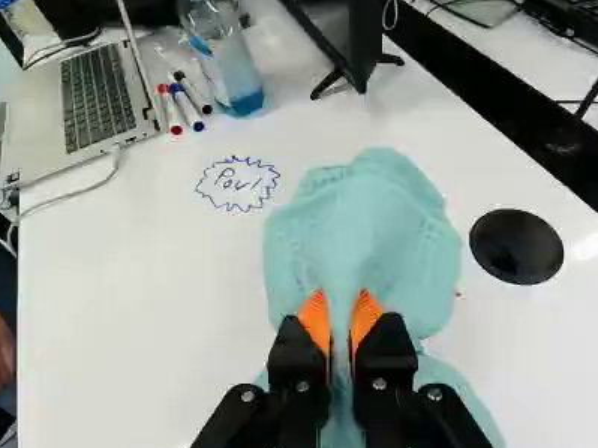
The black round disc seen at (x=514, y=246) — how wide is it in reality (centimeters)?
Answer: I'd estimate 9.0 cm.
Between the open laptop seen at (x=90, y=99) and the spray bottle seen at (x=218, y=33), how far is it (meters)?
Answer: About 0.288 m.
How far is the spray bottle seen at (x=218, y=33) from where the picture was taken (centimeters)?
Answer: Looks like 43.4 cm.
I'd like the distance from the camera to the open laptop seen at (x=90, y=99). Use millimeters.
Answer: 572 mm.
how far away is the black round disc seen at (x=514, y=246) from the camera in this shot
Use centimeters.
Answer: About 36.3 cm from the camera.
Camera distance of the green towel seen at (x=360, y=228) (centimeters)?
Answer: Roughly 20.2 cm from the viewpoint.
